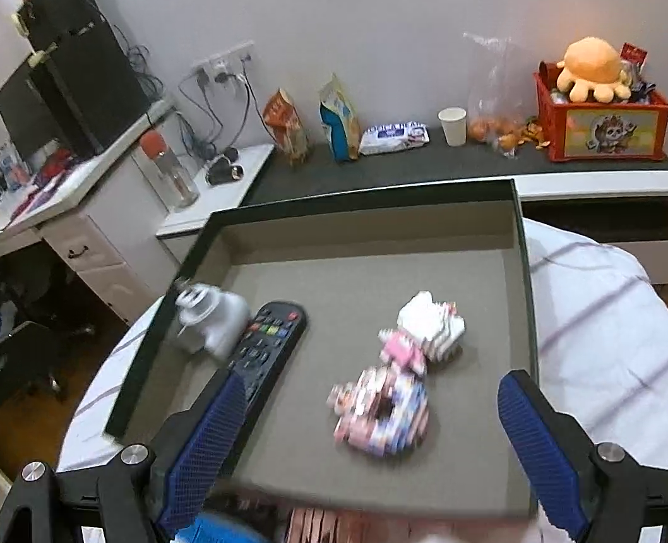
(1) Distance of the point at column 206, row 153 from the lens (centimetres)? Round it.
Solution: Roughly 128 cm
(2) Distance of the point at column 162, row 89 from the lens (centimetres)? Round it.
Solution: Roughly 115 cm
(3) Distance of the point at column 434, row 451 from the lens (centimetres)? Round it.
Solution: Roughly 21 cm
